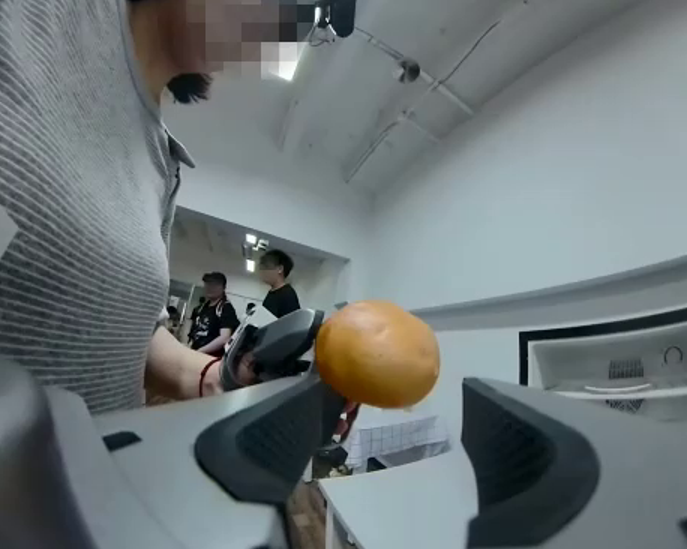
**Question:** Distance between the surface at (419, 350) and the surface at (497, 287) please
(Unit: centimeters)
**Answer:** Straight line: 133.1cm.

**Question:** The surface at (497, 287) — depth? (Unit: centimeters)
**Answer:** 113.8cm, roughly.

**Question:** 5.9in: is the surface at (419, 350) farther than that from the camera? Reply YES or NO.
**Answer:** NO.

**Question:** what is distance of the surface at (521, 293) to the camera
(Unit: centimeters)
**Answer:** That's 99.5cm.

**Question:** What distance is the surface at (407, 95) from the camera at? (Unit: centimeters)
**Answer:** I'd say 180.5cm.

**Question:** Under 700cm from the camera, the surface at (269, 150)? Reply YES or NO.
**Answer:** YES.

